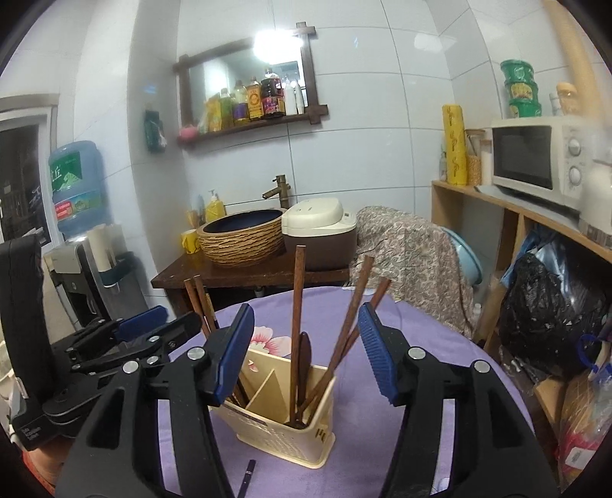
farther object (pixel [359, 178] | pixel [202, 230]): pixel [359, 178]
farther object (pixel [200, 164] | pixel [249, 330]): pixel [200, 164]
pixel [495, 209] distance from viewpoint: 0.752 m
